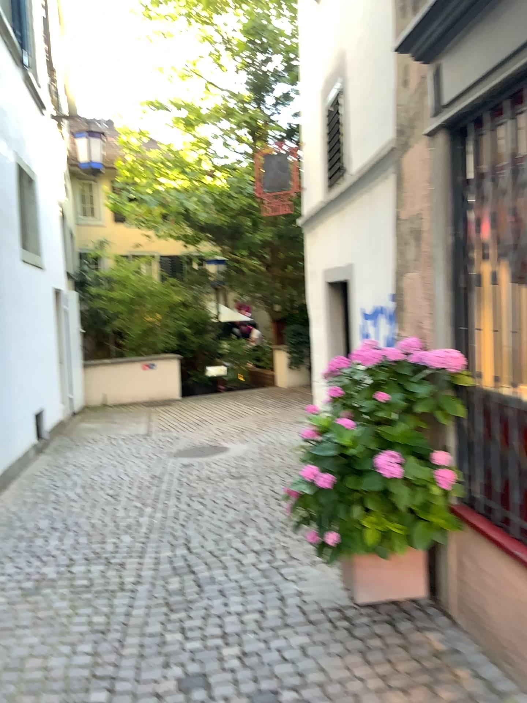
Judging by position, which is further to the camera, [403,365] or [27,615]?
[27,615]

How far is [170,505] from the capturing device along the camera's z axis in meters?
5.00

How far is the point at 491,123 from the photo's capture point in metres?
2.37

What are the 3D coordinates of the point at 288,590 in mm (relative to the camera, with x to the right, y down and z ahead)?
(141, 1346, 3203)

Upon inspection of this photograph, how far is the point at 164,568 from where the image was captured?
12.0 ft

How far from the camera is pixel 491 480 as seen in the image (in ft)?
8.38

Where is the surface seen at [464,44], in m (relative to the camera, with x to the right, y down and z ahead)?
(0.84, -1.25, 2.45)

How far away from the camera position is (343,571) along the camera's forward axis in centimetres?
294

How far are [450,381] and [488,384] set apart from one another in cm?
17

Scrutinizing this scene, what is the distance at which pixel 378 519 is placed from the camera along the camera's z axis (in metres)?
2.62

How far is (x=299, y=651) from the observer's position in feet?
8.52

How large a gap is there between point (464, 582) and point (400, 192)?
213cm

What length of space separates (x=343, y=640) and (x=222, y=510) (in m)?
2.21

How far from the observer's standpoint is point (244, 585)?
332 centimetres

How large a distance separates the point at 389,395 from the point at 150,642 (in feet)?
5.33

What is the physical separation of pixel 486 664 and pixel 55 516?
11.7 ft

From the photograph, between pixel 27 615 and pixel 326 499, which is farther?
pixel 27 615

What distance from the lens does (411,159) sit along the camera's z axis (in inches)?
127

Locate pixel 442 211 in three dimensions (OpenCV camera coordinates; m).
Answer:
(0.82, -0.61, 2.69)

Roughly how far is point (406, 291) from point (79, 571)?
2632 mm
